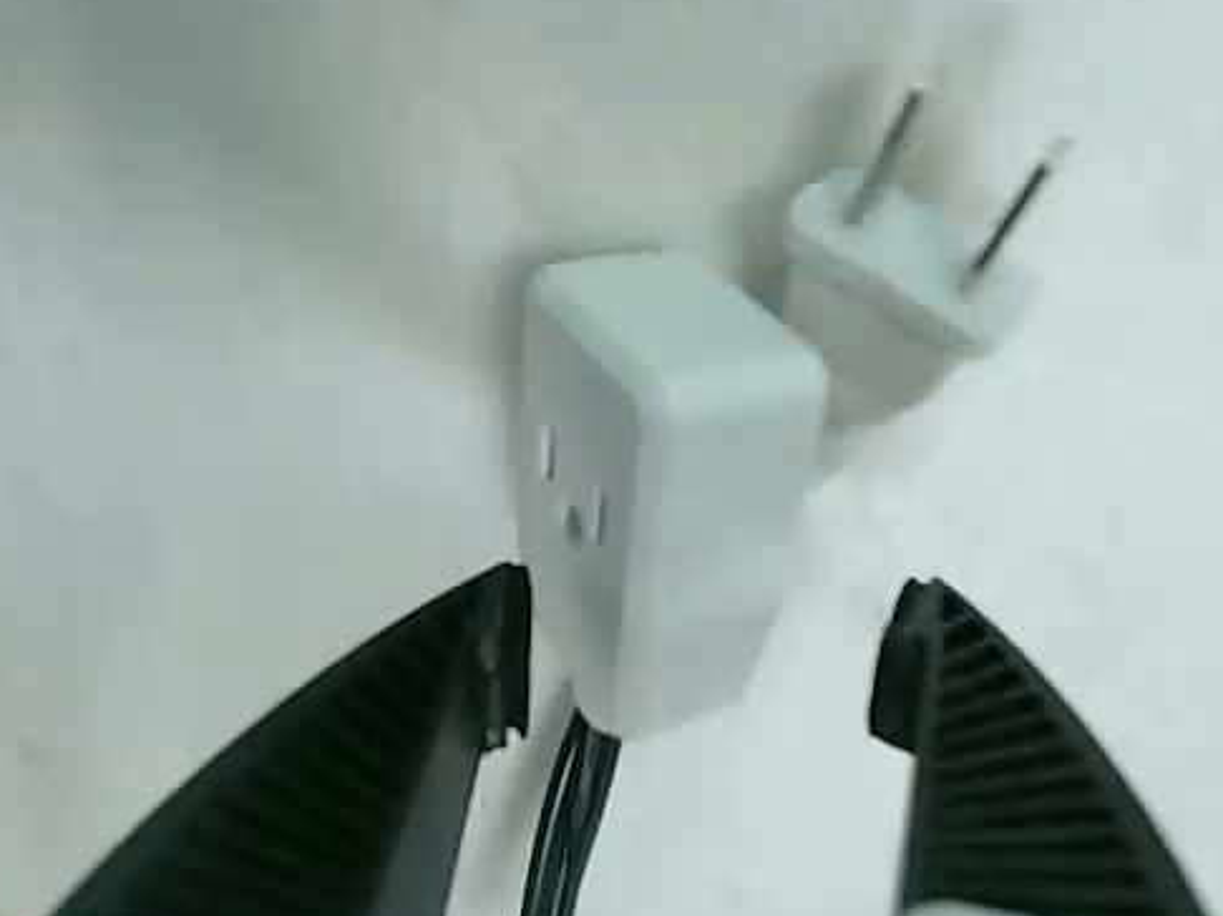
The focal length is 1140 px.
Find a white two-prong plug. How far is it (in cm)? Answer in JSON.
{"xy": [892, 295], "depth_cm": 11.8}
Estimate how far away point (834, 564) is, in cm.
14.4
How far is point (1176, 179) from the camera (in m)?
0.111
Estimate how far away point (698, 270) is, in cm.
12.2
